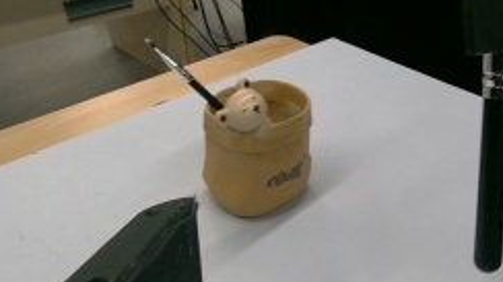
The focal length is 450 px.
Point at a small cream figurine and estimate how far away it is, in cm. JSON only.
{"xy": [242, 114], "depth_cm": 27.8}
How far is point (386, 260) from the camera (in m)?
0.315
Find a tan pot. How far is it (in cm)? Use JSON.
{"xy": [258, 167], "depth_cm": 31.2}
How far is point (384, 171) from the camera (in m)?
0.394
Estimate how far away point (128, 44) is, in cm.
189.2
